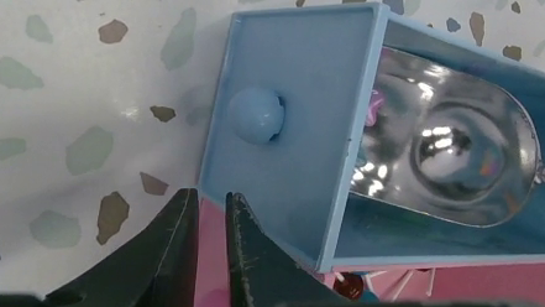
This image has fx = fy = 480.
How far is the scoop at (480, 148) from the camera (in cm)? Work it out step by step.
Real size ≈ 5.7 cm
Edge pixels: (459, 223), (499, 87)
Apparent size = √((499 − 459)² + (223 − 87)²) = 142 px
Depth = focal length × real size ÷ apparent size = 480 × 5.7 ÷ 142 = 19.3 cm
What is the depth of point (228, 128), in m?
0.178
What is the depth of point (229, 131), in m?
0.177
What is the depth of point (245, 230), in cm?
10.6
